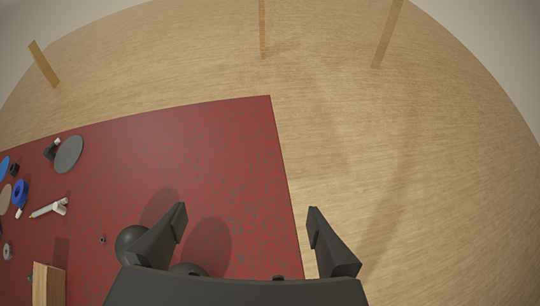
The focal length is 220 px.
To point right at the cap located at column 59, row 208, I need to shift 373 millimeters to the left and 112 millimeters down.
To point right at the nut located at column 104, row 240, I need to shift 247 millimeters to the left and 142 millimeters down.
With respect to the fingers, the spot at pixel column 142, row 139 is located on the left.
